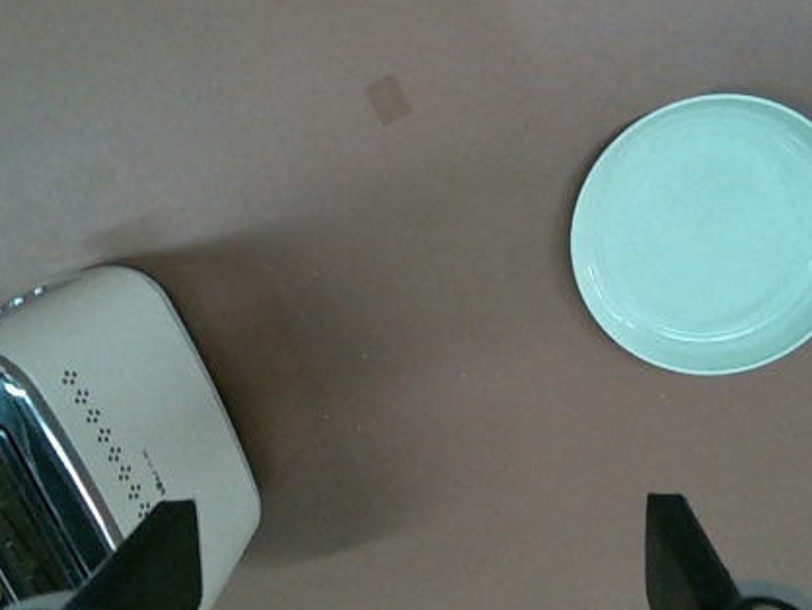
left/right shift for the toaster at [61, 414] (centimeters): left 22.2
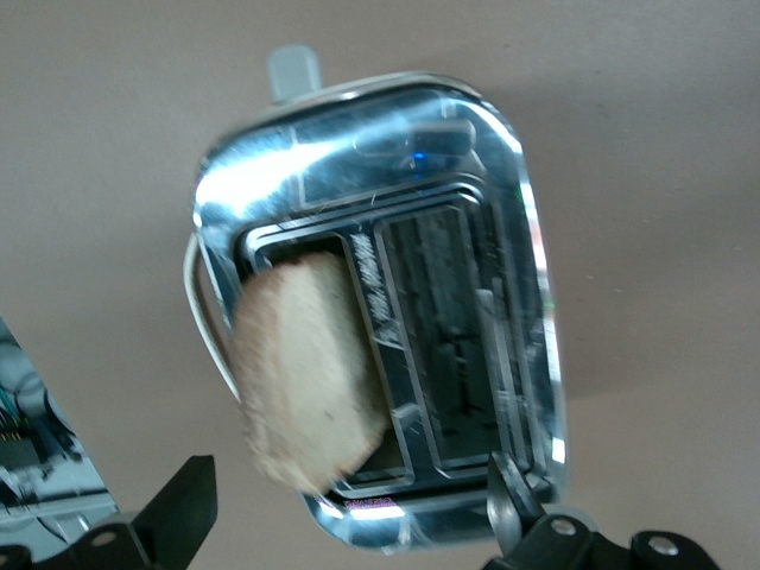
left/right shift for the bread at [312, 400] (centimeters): left 1.9
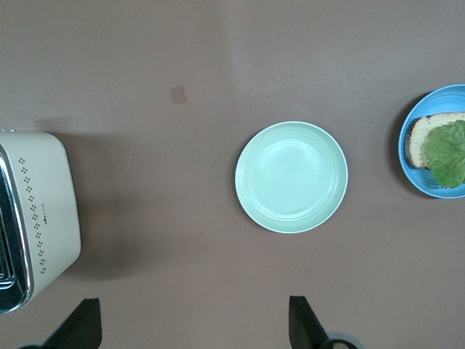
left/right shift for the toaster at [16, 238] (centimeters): left 25.3
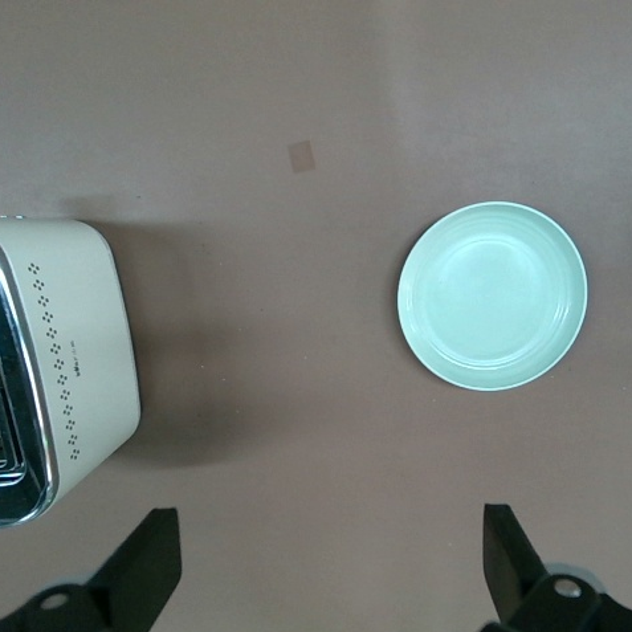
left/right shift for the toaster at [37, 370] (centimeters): left 24.6
